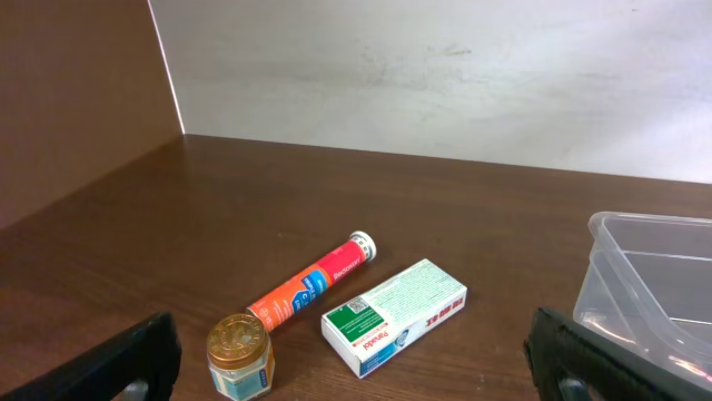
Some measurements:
<question>Judged from the camera's view, is the sentence 'the jar is not on the gripper's right' true or false?</question>
<answer>True</answer>
<question>If the image gets a direction arrow showing which way the jar must move to reach the gripper, does it point right or left?</question>
<answer>Right</answer>
